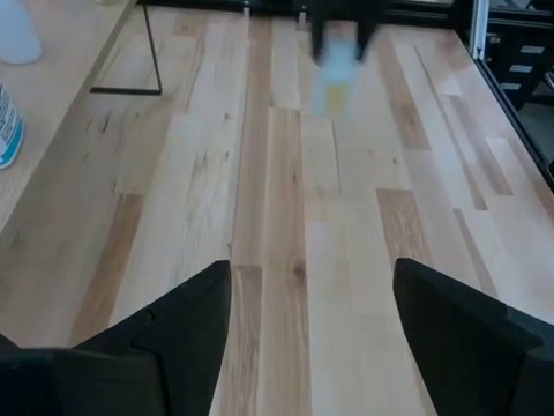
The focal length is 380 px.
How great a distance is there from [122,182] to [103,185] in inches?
0.83

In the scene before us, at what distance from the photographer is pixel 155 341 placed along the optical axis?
0.061 metres

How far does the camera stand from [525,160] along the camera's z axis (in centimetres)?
50.2

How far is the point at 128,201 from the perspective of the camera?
40.7 centimetres

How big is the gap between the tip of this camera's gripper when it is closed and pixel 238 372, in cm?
23.0

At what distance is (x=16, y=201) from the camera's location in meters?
0.215

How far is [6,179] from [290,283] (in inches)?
9.44

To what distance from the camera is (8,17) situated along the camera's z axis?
0.258m

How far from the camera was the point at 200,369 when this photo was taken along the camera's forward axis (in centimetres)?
7.7

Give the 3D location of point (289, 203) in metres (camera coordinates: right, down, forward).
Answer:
(0.013, -0.004, 0.422)

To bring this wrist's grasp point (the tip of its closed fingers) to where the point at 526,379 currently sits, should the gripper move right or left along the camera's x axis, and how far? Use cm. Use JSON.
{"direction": "right", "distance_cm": 2.7}

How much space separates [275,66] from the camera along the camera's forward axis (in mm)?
602

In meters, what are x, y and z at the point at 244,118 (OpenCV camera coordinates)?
(-0.045, -0.122, 0.512)

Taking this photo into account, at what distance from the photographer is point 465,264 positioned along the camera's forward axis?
0.390 metres

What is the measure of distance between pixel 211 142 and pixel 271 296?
22.3cm

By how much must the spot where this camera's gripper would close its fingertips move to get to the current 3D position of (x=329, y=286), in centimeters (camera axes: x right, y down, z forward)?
(4.0, 5.5, 25.2)

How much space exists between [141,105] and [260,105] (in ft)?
0.537

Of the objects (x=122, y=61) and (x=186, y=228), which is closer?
(x=186, y=228)

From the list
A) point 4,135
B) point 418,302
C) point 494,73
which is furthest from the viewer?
point 494,73

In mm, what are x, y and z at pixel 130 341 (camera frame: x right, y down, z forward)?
(-24, 22, 61)

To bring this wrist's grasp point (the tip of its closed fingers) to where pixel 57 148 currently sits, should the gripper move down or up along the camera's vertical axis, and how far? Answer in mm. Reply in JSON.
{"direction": "up", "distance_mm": 61}

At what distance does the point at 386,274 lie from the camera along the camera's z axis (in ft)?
1.228

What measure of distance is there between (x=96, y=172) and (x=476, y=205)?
1.469 feet

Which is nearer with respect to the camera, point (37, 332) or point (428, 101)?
point (37, 332)

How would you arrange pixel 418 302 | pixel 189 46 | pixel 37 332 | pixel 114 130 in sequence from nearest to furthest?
1. pixel 418 302
2. pixel 37 332
3. pixel 114 130
4. pixel 189 46

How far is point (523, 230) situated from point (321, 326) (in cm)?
27.1

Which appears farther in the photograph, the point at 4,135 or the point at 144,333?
the point at 4,135
